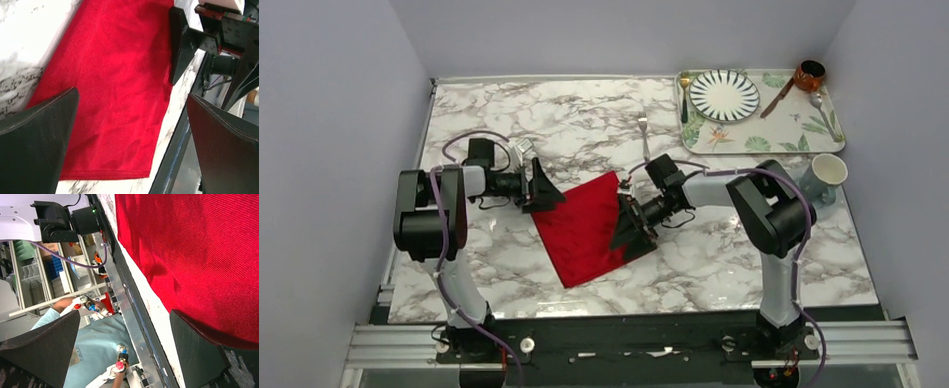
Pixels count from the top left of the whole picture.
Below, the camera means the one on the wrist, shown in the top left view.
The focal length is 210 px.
Distance from the fingertips to the red fabric located at x=120, y=75: 6 cm.
